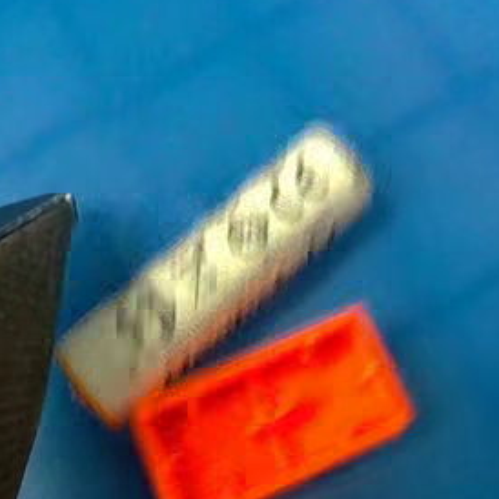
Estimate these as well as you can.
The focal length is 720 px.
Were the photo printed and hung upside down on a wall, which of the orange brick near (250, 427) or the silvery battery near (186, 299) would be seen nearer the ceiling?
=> the orange brick
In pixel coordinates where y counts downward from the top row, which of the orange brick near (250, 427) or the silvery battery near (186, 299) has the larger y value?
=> the orange brick
